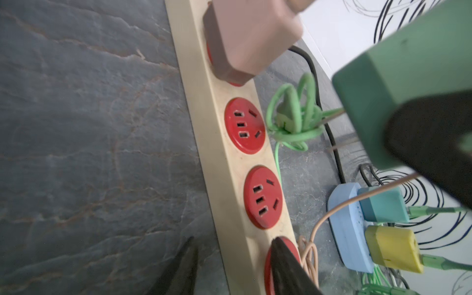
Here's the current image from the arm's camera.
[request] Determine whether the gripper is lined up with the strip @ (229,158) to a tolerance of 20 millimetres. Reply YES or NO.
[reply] NO
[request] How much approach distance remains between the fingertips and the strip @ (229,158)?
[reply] Along the gripper's pointing direction, the strip @ (229,158) lies ahead of the fingertips by 21 millimetres.
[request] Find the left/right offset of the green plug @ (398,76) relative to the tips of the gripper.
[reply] For the fingers to line up with the green plug @ (398,76), the hand should shift 53 millimetres right.
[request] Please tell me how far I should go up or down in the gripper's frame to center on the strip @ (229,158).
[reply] In the gripper's frame, the vertical correction needed to align with the strip @ (229,158) is 41 millimetres up.
